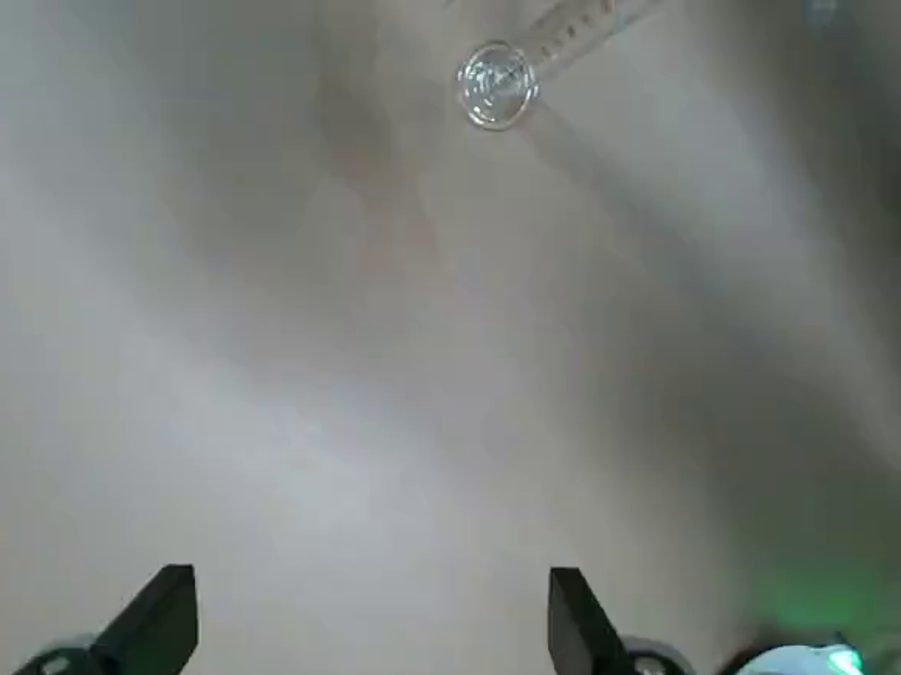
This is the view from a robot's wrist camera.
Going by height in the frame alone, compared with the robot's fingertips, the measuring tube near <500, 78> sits higher.
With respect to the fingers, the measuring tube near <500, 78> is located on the right.
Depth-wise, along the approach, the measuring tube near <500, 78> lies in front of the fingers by 31.5 cm.
